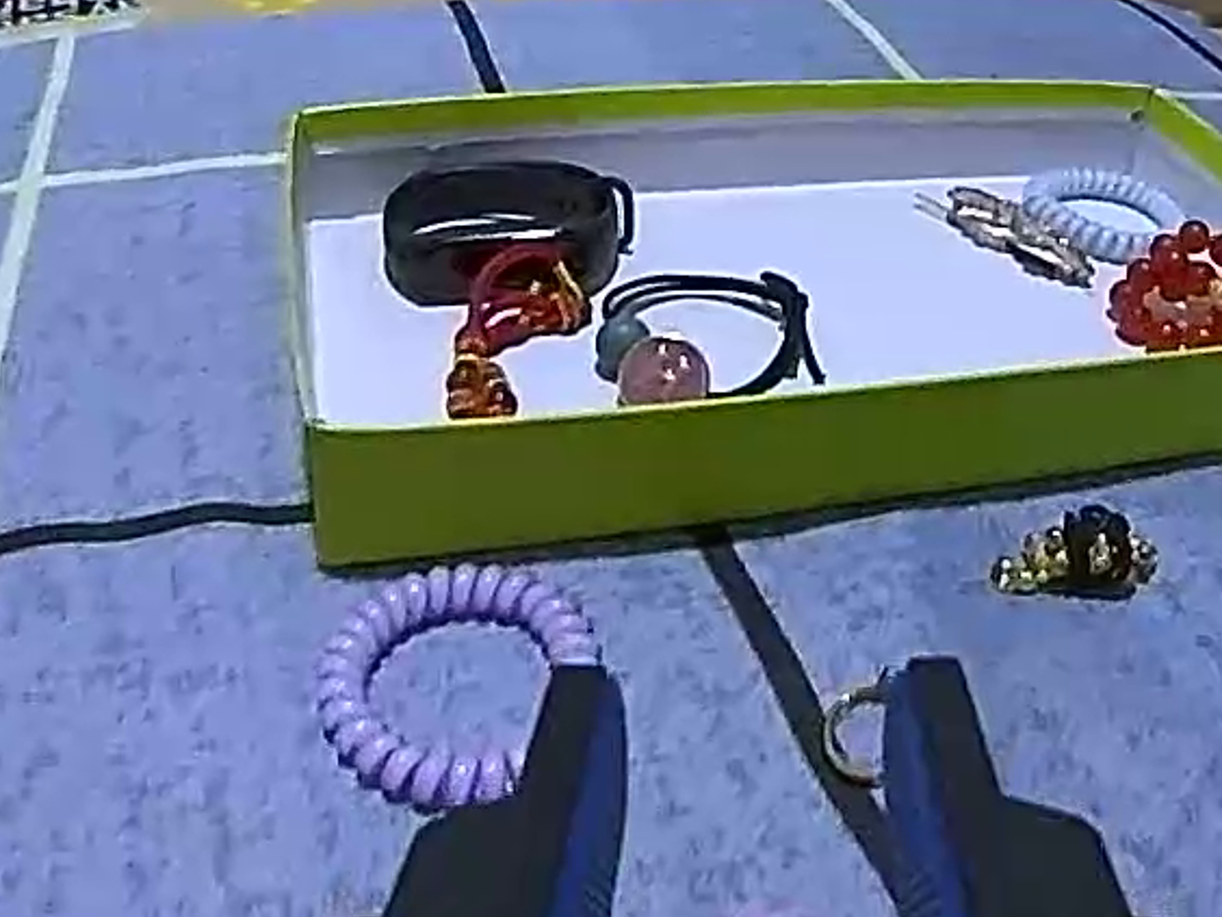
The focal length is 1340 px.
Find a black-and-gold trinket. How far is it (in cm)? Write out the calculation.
Position in the image: (1073, 553)
Endpoints: (1018, 547), (1155, 554)
Size in pixels = √((1155 - 1018)² + (554 - 547)²) = 137 px
True size ≈ 3.0 cm
Depth = focal length × true size / size in pixels = 1340 × 3.0 / 137 = 29.3 cm
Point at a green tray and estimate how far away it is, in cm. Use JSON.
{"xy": [856, 441], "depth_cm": 27.4}
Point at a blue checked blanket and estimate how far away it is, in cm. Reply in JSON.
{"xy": [120, 365], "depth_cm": 30.1}
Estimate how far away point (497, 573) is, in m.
0.250
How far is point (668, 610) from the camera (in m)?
0.256
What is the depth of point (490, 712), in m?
0.230
